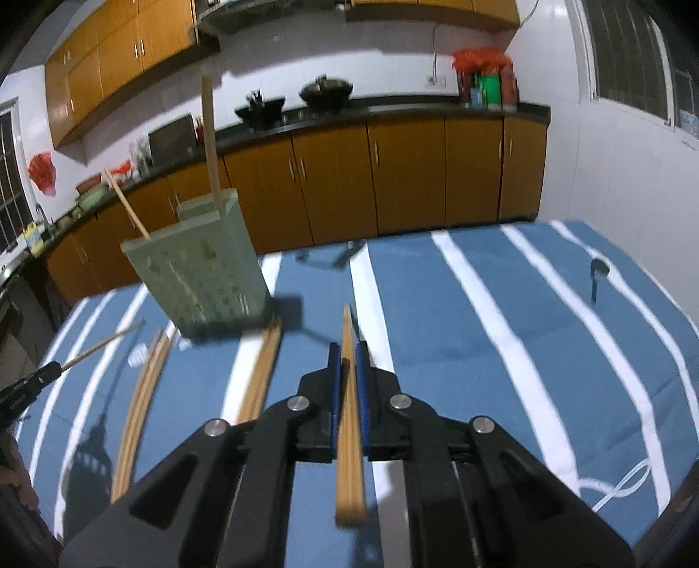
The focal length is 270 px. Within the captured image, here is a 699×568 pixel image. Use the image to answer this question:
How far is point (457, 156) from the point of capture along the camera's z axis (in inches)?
50.42

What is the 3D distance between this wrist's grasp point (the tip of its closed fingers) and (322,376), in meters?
0.037

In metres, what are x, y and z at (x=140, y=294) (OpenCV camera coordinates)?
(-0.388, 0.017, 0.391)

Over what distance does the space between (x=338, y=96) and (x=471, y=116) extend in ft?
2.438

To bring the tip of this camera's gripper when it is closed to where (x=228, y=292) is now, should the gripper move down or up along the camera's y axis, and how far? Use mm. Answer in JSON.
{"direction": "up", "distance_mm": 29}

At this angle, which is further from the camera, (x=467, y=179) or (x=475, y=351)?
(x=467, y=179)

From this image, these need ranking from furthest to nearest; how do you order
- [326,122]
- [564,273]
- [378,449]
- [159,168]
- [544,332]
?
[159,168], [326,122], [564,273], [544,332], [378,449]

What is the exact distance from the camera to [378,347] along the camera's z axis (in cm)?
25.7

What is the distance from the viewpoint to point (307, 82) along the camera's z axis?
142.5 cm

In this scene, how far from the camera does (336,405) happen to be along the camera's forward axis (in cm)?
7.9

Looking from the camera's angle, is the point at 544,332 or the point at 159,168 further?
the point at 159,168

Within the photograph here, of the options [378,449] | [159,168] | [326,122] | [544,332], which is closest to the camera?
[378,449]

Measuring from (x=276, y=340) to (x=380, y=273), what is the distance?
15.9 cm

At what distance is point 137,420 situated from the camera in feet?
0.648

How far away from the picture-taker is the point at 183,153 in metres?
1.537

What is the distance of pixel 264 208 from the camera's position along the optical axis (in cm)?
140.6

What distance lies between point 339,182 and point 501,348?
1.298 metres

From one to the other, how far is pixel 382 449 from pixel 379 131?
55.38 inches

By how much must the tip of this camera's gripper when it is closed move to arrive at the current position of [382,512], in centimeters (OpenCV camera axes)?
(2.3, 12.1, 0.6)

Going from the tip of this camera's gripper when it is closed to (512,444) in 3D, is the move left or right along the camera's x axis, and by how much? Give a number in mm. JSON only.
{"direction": "right", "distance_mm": 44}

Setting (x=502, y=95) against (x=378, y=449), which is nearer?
(x=378, y=449)

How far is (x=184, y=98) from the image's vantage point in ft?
4.404

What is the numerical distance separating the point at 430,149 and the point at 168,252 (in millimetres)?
1397

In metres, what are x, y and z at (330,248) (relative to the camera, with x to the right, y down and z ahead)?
(-0.026, -0.056, 0.411)

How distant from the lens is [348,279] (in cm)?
34.8

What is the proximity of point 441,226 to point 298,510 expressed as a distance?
163.6 centimetres

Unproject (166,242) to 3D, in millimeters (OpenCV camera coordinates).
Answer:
(-169, -40, 208)
